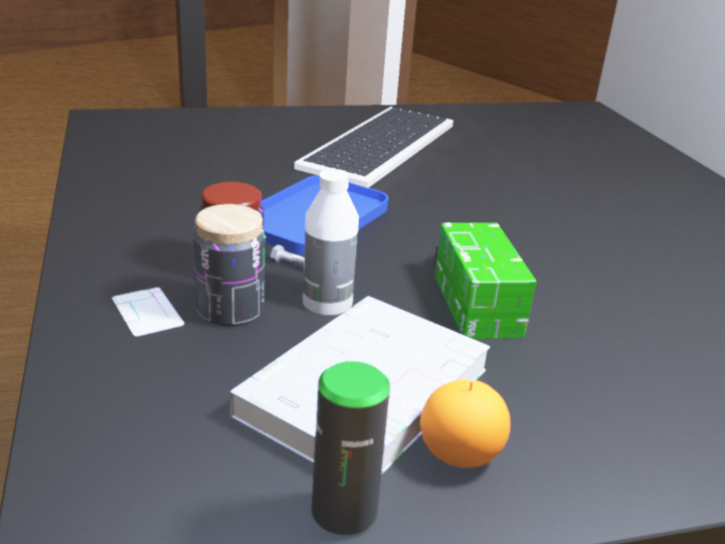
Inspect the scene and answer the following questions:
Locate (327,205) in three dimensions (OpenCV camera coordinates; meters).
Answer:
(-0.037, -0.070, 0.834)

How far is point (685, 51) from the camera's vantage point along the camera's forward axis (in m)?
1.431

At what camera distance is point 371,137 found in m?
1.363

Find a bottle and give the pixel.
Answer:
(330, 246)

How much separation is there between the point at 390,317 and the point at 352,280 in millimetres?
76

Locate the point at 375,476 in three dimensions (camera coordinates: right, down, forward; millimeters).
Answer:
(10, 153, 588)

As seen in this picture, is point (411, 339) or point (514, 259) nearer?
point (411, 339)

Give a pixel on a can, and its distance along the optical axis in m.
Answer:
(349, 445), 0.561 m

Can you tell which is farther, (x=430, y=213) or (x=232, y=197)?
(x=430, y=213)

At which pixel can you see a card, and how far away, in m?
(147,311), 0.867 m

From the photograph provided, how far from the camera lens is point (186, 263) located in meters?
0.967

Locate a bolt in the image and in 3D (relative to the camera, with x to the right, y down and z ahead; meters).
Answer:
(286, 256), at (-0.094, -0.019, 0.974)

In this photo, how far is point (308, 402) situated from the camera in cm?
70.2

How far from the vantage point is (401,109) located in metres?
1.570

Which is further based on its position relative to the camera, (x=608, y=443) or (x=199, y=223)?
(x=199, y=223)

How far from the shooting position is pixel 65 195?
1.115m

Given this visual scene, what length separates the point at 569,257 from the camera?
41.38 inches

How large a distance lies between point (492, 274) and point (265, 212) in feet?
1.267

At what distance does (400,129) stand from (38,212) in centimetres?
150.3

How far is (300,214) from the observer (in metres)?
1.105

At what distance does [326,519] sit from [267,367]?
18.4 cm
